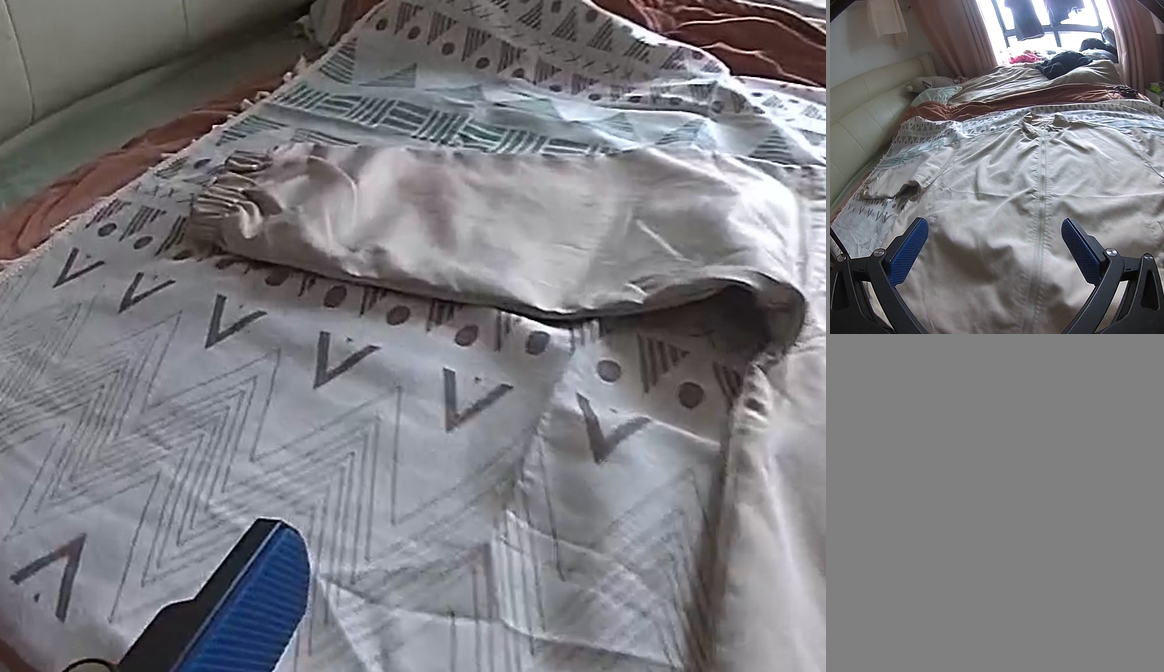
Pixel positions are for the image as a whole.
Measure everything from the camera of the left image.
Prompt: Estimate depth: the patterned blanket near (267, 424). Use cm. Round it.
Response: 35 cm

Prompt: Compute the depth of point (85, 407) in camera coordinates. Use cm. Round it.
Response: 36 cm

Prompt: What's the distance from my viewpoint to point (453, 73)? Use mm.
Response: 726 mm

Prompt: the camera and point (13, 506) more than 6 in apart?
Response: yes

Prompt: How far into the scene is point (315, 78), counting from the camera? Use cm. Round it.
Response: 73 cm

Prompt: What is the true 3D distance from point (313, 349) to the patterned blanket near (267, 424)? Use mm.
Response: 62 mm

